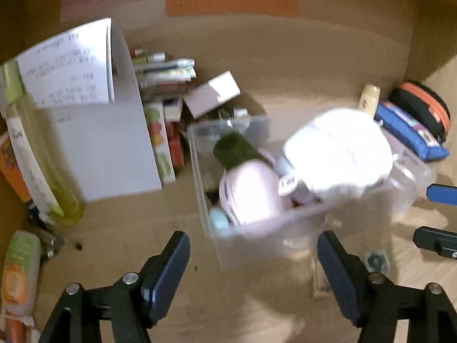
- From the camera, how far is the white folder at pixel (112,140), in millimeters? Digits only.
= 211
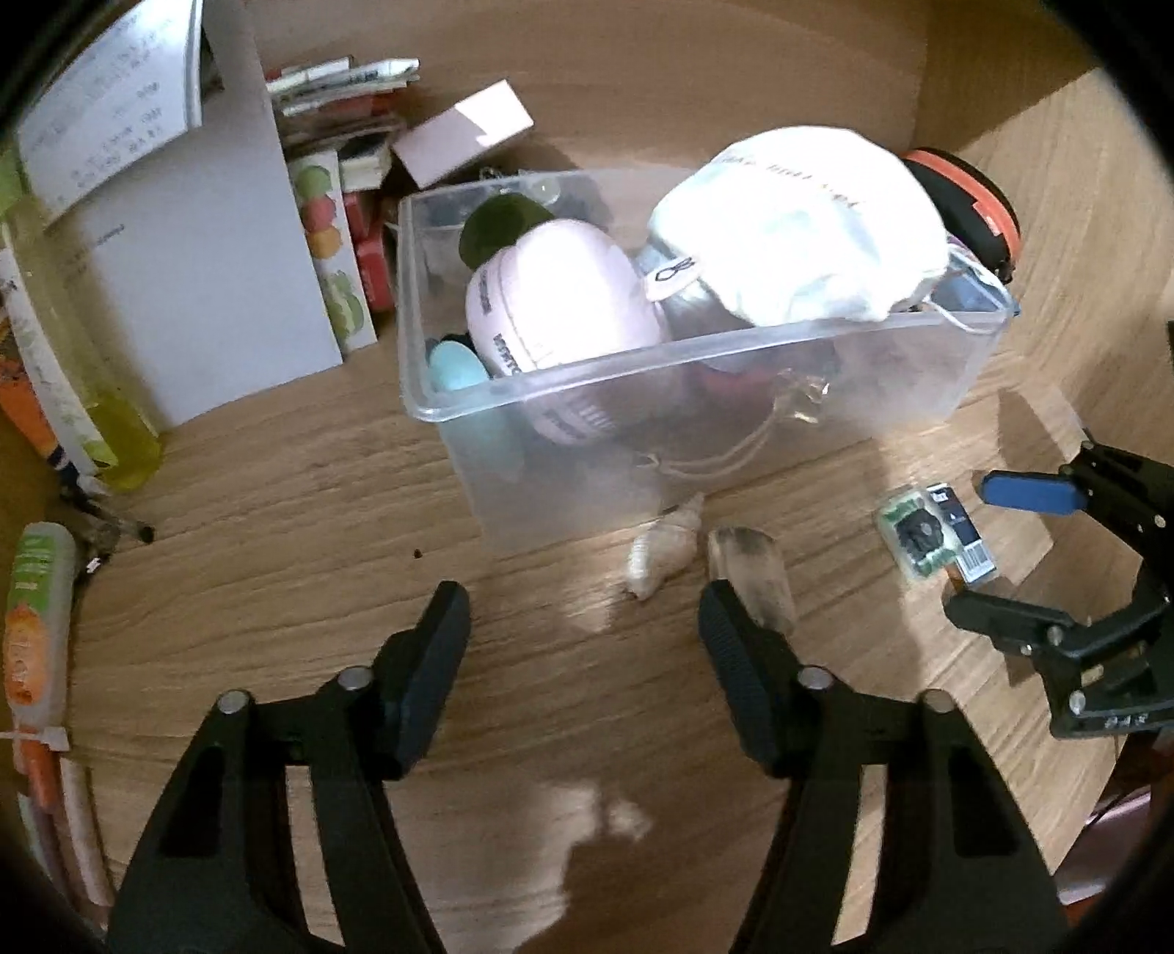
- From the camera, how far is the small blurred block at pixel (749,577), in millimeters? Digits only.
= 130
